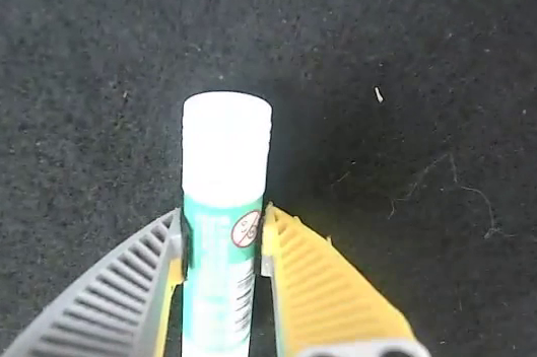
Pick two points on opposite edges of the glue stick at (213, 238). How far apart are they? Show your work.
Real size ≈ 1.9 cm
Endpoints: (183, 238), (256, 238)
Apparent size = 256 - 183 = 73 px
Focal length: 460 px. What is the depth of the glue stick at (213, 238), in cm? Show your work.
Distance = focal length * real size / apparent size = 460 * 1.9 / 73 = 12.0 cm
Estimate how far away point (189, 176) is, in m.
0.11
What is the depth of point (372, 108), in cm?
12.4
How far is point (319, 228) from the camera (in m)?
0.14
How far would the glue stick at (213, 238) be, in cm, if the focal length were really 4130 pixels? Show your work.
Distance = focal length * real size / apparent size = 4130 * 1.9 / 73 = 107.5 cm
